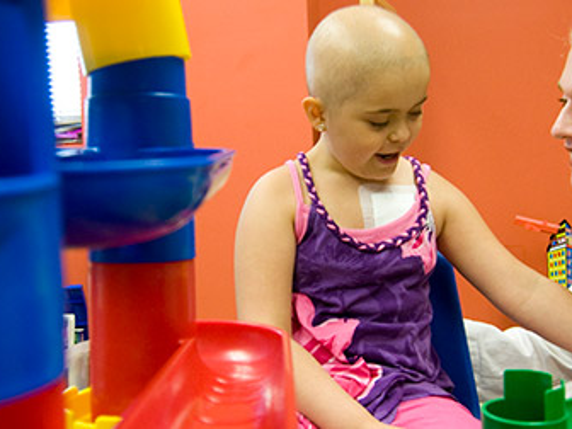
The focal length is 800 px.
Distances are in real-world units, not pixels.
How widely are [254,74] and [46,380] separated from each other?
2.21 meters

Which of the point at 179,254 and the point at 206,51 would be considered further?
the point at 206,51

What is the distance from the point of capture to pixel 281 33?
2.40 m

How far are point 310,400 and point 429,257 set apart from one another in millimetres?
282

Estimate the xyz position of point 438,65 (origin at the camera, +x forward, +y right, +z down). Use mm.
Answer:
(2671, 513, -503)

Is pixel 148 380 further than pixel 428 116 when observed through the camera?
No

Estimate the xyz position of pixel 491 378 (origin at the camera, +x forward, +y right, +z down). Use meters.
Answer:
(1.38, 0.36, 0.29)

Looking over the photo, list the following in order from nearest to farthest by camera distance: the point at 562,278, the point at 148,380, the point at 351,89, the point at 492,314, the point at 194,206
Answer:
the point at 194,206
the point at 148,380
the point at 351,89
the point at 562,278
the point at 492,314

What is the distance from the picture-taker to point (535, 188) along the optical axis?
2.61 m

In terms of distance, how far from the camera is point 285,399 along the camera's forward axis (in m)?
0.49

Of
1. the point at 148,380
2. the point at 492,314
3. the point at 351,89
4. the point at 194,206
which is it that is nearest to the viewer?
the point at 194,206

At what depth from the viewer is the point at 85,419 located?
55 centimetres

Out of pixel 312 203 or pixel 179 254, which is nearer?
pixel 179 254

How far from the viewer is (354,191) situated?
112 centimetres

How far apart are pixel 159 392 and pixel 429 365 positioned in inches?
26.6

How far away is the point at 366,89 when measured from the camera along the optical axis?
1.01m

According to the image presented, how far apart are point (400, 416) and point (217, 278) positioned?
1613 mm

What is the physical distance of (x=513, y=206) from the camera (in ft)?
8.68

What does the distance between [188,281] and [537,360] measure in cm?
93

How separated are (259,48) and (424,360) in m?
1.52

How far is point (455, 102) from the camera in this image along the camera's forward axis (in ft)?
8.75

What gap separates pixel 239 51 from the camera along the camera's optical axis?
96.4 inches

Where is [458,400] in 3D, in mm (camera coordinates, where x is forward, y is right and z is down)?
(1173, 256, 277)
